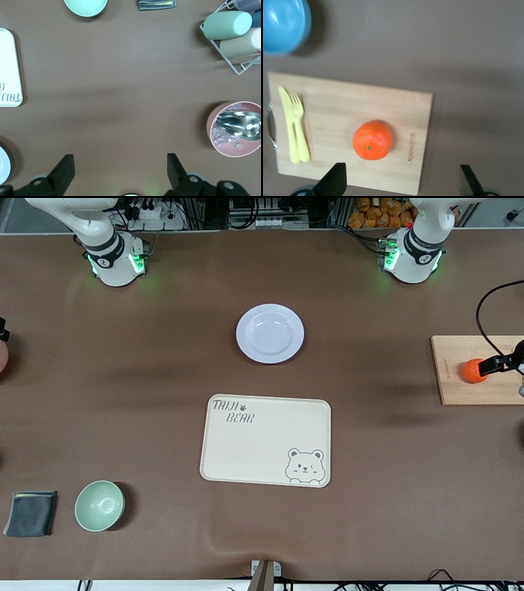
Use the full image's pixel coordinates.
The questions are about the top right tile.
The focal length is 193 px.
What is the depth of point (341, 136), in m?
0.410
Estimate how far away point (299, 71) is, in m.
0.389
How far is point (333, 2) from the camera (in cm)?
35.0
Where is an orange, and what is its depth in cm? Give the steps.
Position in the image: (372, 139)
Opposite edges: (360, 157), (385, 124)
Apparent size = sqrt((385 - 360)**2 + (157 - 124)**2) = 41 px
Actual size ~ 7.6 cm
Distance = focal length * actual size / apparent size = 193 * 7.6 / 41 = 35.8 cm
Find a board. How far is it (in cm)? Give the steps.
Position in the image: (339, 105)
Opposite edges: (274, 124), (425, 144)
Apparent size = sqrt((425 - 274)**2 + (144 - 124)**2) = 152 px
Actual size ~ 32.9 cm
Distance = focal length * actual size / apparent size = 193 * 32.9 / 152 = 41.8 cm
